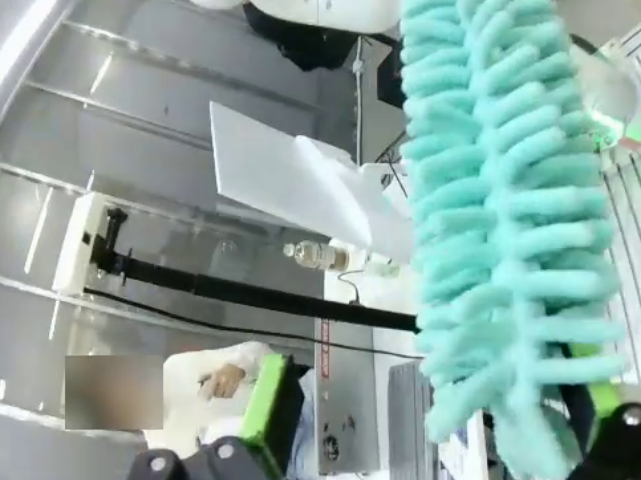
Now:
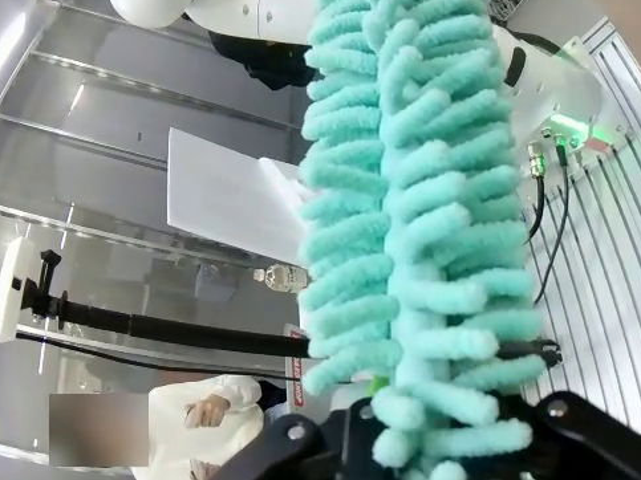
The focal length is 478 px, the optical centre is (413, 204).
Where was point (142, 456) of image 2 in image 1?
[157, 419]
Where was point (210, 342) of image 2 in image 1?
[270, 302]
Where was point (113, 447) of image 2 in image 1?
[130, 409]
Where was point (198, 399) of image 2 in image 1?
[213, 369]
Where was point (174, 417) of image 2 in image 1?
[189, 385]
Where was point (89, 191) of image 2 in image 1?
[113, 160]
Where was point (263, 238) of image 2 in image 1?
[307, 211]
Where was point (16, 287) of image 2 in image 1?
[86, 241]
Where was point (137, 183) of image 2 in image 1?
[162, 155]
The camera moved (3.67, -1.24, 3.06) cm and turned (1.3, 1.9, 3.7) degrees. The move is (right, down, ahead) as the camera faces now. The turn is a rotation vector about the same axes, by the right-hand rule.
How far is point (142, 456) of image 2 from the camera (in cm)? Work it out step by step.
In image 1: (157, 419)
Lens distortion: too large to triangulate
Depth ≈ 105.2 cm
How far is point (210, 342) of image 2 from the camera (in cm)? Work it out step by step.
In image 1: (270, 302)
Lens distortion: too large to triangulate
Depth ≈ 35.8 cm
